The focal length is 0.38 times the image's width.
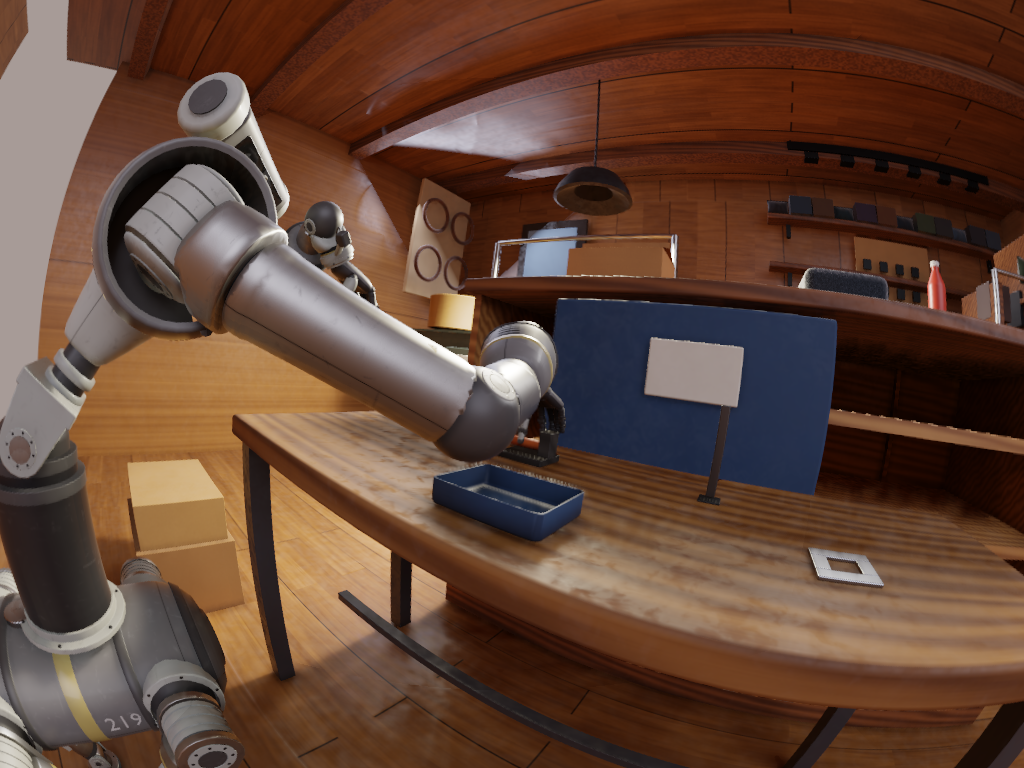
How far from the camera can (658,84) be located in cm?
200.0

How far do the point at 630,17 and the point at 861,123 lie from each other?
1.837m

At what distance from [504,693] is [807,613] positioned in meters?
1.053

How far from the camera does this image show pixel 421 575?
1.587 m

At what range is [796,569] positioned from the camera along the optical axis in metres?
0.321

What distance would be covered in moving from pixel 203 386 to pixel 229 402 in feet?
0.922

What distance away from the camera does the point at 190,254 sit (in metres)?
0.216

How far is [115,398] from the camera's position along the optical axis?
5.980ft

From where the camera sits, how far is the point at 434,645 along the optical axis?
1.124 meters

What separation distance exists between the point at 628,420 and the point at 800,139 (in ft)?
9.759

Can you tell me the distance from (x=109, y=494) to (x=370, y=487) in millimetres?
2373

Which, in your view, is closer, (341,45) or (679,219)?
(341,45)

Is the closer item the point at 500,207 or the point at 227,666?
the point at 227,666

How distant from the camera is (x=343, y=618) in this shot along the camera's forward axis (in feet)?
3.812

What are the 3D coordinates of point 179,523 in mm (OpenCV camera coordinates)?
(-1076, 452, 883)

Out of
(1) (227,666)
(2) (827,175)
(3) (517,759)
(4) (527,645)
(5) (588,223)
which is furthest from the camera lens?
(5) (588,223)

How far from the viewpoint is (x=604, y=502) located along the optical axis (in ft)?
1.795

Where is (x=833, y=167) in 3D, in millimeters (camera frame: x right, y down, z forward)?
(2586, -1741, 2035)

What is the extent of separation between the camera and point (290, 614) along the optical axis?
109.2 centimetres

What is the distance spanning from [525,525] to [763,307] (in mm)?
876

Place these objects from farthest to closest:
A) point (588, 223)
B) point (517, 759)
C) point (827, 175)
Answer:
1. point (588, 223)
2. point (827, 175)
3. point (517, 759)

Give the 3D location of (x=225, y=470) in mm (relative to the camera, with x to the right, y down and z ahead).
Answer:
(-2087, 630, 2264)

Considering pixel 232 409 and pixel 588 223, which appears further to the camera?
pixel 588 223
